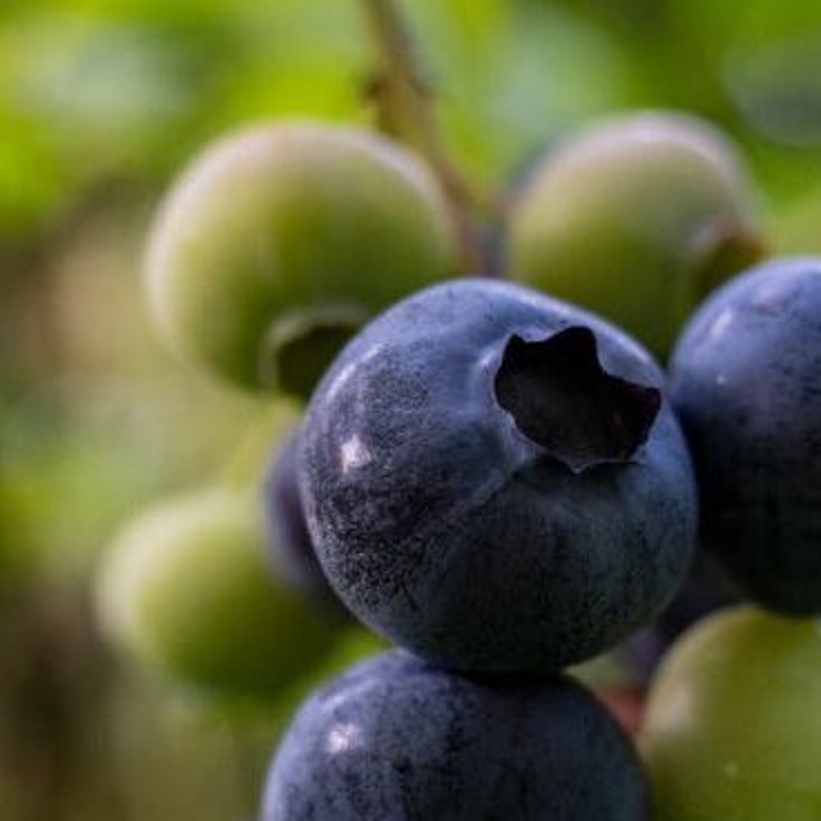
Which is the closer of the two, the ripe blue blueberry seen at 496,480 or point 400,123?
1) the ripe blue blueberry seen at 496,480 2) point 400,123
1) the ripe blue blueberry seen at 496,480
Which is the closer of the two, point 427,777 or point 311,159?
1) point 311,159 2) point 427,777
2) point 427,777
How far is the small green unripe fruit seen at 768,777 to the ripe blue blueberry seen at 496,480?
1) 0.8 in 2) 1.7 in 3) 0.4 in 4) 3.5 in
1) 0.8 in
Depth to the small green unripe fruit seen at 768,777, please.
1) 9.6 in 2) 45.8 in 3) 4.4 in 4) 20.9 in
3) 4.4 in
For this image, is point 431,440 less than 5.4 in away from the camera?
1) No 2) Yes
2) Yes
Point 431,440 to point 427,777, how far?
0.5 in
